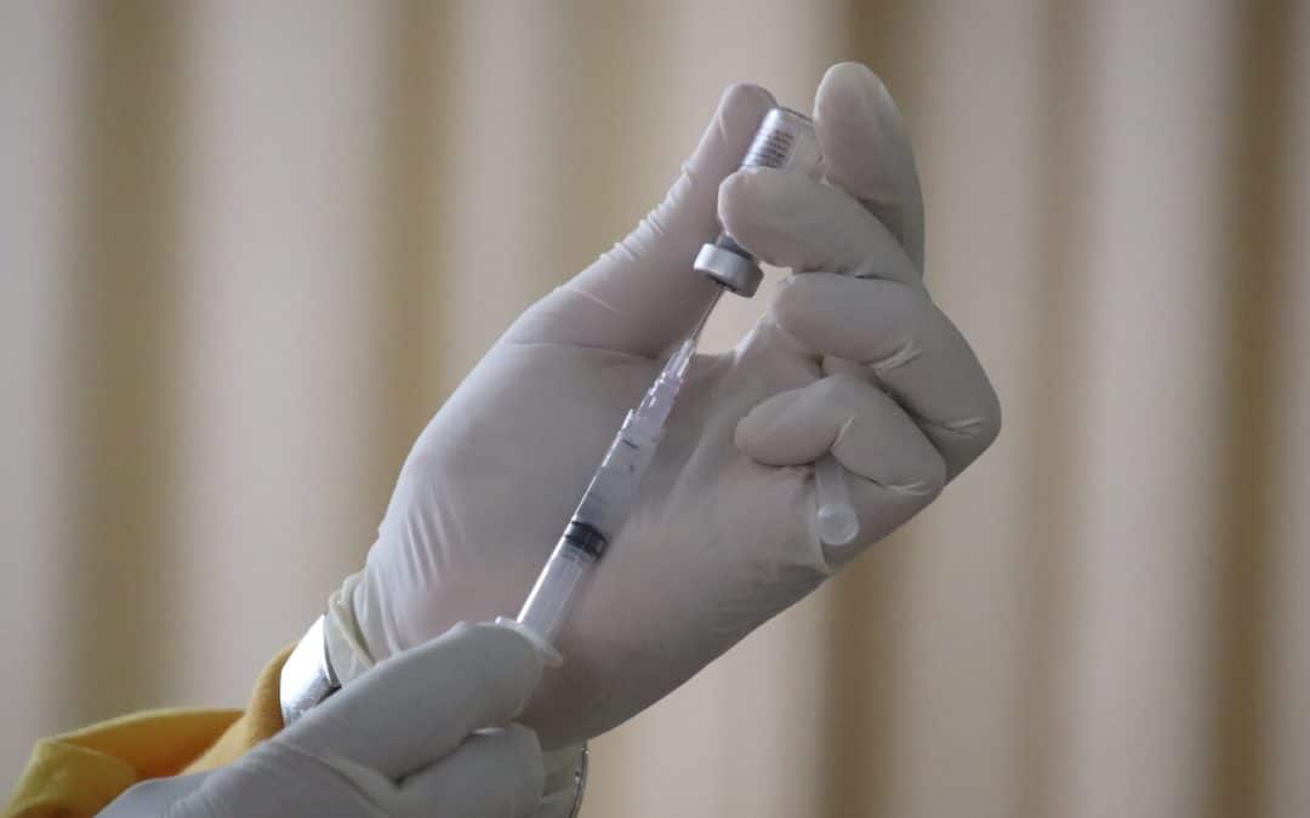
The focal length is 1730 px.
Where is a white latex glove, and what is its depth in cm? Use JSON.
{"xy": [717, 425], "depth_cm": 34.8}
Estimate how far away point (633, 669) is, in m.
0.34
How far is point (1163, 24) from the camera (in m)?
0.49
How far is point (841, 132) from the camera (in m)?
0.32
